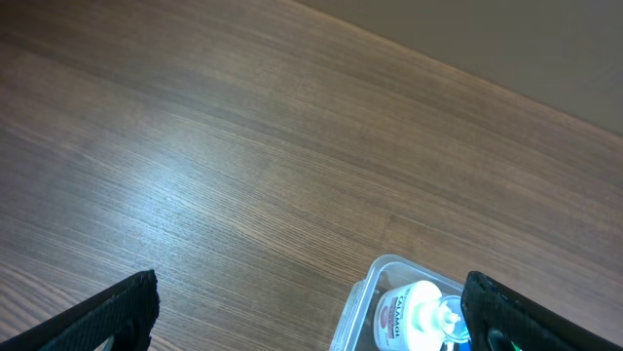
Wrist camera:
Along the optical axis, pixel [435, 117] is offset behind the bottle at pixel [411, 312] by 21.0 centimeters.
